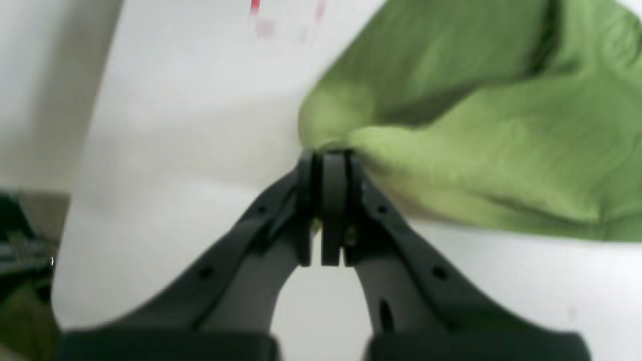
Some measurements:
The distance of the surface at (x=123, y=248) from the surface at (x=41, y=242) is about 125.4 centimetres.
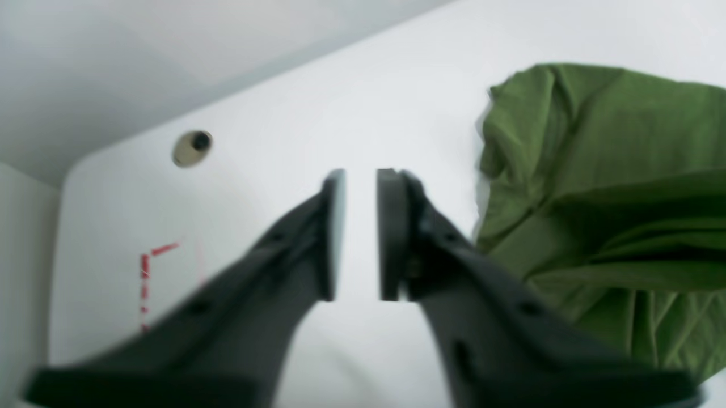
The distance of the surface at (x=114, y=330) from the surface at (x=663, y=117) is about 66.3 centimetres.
